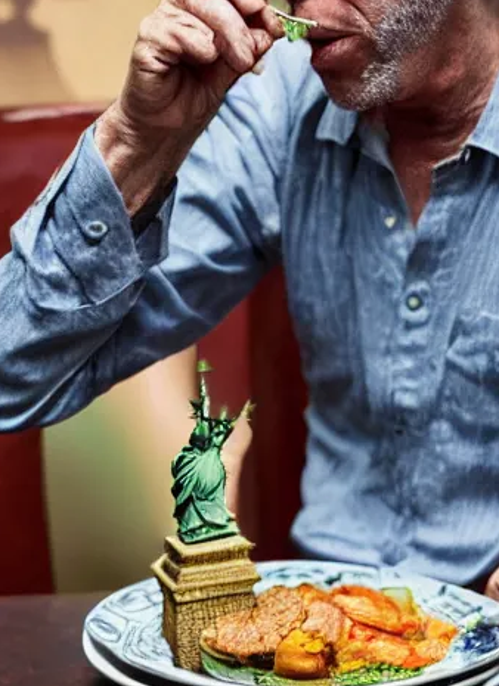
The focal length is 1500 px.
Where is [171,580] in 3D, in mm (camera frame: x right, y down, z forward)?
(-55, 169, 1079)

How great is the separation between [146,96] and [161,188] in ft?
0.33

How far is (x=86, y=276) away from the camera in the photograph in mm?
1418

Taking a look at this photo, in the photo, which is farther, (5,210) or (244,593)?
(5,210)

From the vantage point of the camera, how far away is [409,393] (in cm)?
155

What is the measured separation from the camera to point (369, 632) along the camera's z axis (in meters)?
1.06

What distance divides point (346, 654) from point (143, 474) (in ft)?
2.80

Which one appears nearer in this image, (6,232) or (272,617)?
(272,617)

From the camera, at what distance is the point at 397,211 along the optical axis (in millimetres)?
1563

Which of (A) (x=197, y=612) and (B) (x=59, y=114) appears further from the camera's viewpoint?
(B) (x=59, y=114)

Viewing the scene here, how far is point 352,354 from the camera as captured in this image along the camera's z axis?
5.29ft

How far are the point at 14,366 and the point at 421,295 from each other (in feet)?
1.37

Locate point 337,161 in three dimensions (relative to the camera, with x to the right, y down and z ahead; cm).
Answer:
(9, -20, 162)

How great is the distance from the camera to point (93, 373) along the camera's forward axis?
1549 millimetres

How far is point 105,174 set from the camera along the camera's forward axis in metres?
1.40

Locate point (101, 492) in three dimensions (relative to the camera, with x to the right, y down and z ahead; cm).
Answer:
(-18, 18, 186)

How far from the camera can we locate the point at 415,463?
1573mm

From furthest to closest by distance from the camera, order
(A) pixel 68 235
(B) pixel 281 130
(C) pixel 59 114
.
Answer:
(C) pixel 59 114 → (B) pixel 281 130 → (A) pixel 68 235

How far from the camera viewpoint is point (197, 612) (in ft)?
3.49

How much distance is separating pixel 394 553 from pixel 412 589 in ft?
1.30

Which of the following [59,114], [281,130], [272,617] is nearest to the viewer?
[272,617]

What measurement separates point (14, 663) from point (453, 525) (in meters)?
0.57

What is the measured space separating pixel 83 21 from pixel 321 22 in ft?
3.28
